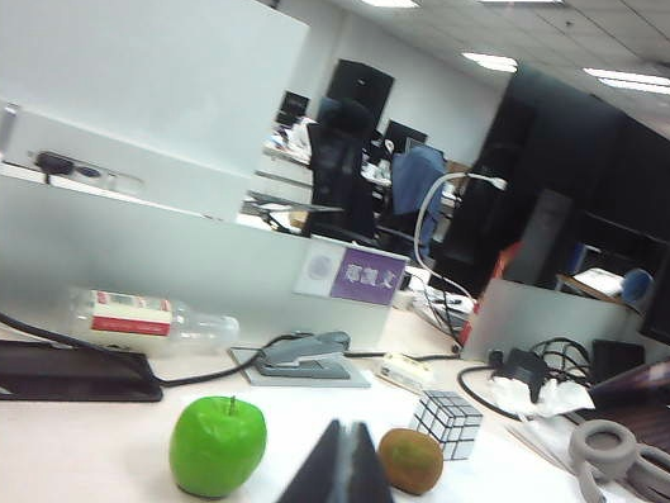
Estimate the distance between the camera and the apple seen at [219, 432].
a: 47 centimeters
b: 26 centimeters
a: 47 centimeters
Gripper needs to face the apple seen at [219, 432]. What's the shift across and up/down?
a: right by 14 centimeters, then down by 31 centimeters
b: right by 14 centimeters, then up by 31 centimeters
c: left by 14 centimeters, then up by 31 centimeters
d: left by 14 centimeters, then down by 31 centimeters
d: left by 14 centimeters, then down by 31 centimeters
